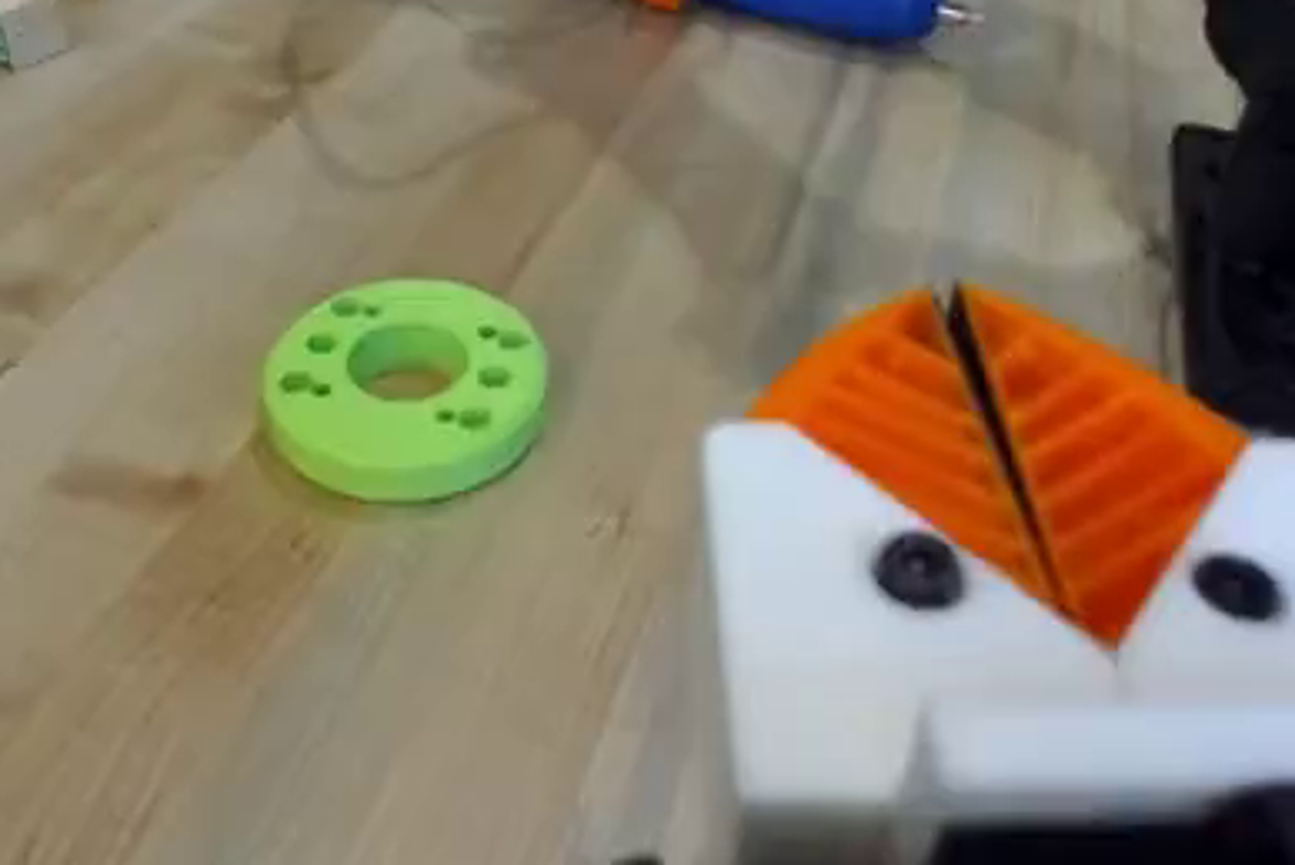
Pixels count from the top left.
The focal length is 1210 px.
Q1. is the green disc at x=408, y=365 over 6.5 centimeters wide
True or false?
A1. True.

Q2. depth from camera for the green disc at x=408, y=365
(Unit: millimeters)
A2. ~401 millimeters.

